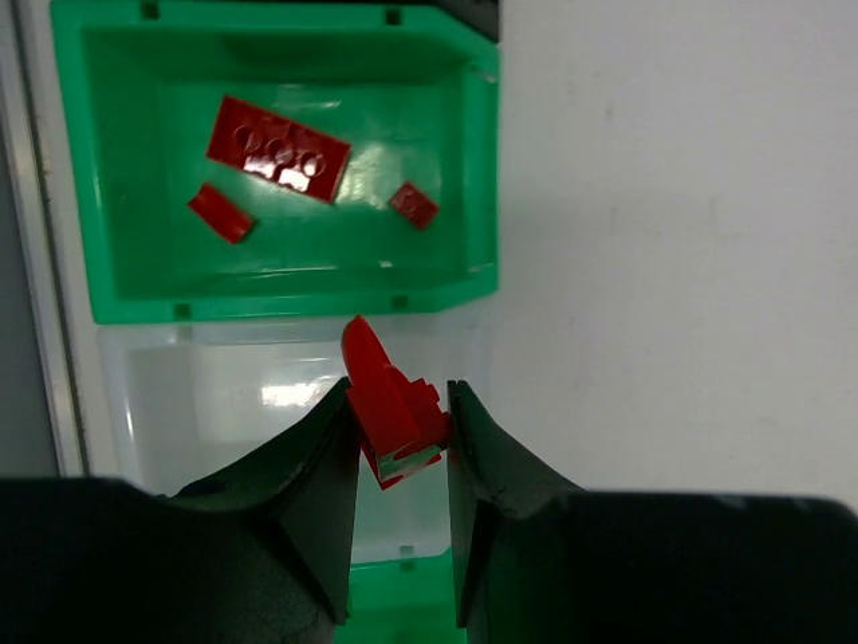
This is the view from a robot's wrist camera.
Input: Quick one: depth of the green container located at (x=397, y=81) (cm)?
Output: From where the picture was taken, the green container located at (x=397, y=81) is about 26.9 cm away.
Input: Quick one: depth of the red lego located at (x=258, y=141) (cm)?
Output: From where the picture was taken, the red lego located at (x=258, y=141) is about 25.1 cm away.
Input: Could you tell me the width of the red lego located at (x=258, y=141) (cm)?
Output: The red lego located at (x=258, y=141) is approximately 3.0 cm in width.
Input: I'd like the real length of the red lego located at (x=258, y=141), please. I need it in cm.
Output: The real-world length of the red lego located at (x=258, y=141) comes to approximately 6.3 cm.
